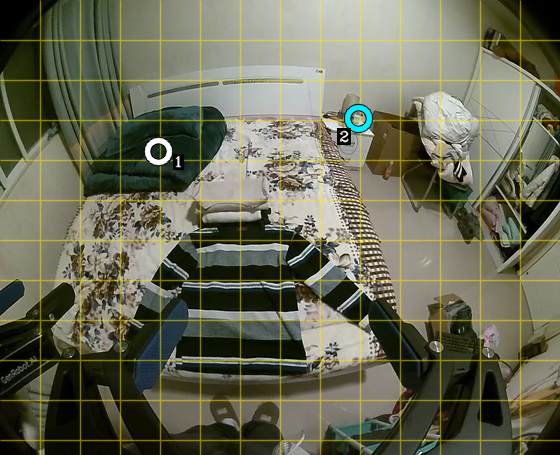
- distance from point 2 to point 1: 5.7 feet
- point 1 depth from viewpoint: 3.3 feet
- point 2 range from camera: 5.6 feet
